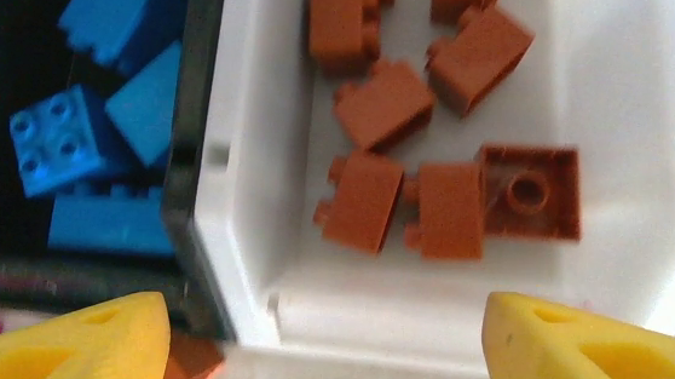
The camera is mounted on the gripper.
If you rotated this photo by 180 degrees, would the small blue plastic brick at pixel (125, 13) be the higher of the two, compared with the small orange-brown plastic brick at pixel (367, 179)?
no
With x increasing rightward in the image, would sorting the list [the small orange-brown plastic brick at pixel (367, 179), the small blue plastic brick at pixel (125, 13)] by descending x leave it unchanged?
yes
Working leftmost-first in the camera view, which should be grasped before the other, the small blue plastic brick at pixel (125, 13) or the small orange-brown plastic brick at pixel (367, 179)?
the small blue plastic brick
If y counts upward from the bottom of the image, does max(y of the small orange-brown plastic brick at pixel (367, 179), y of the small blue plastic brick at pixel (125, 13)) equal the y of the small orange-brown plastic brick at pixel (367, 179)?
no
